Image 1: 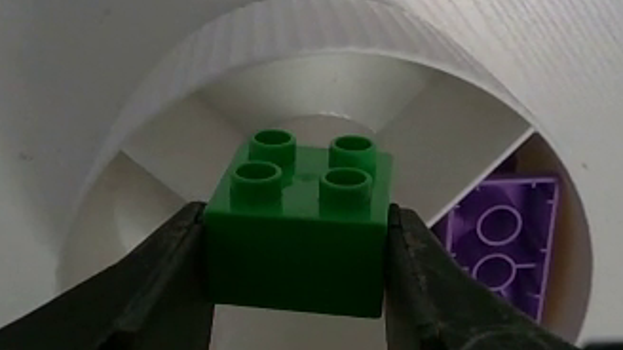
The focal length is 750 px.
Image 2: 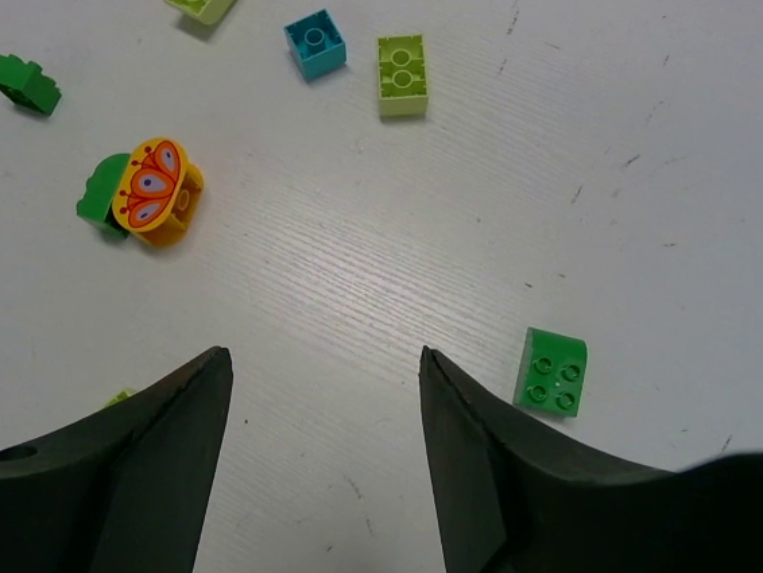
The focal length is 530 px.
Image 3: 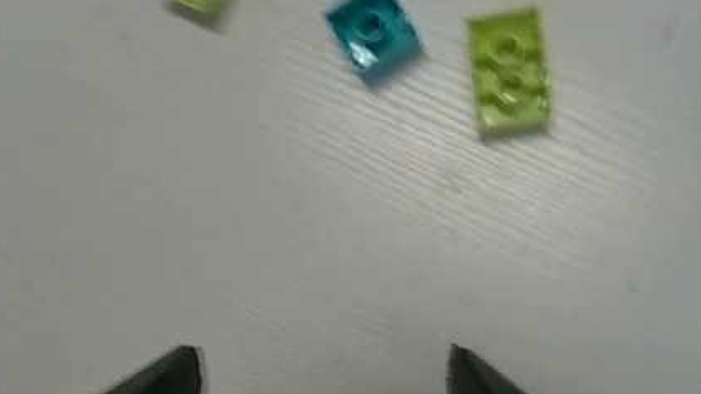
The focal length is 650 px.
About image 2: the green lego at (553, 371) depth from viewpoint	297 mm
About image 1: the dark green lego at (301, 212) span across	32 mm
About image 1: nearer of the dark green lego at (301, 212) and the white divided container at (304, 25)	The dark green lego
